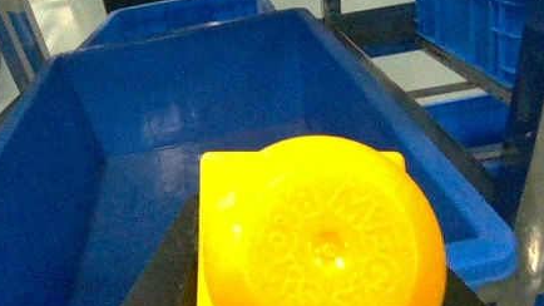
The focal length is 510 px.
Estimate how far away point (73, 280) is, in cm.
53.1
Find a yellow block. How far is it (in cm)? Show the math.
Position in the image: (322, 263)
Opposite edges: (199, 264), (445, 264)
Size in the image = 445 − 199 = 246 px
Physical size ≈ 3.1 cm
Distance = focal length × physical size / size in the image = 510 × 3.1 / 246 = 6.4 cm
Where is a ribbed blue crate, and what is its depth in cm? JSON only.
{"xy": [189, 100], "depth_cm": 71.5}
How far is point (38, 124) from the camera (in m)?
0.549
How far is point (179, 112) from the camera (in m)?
0.720
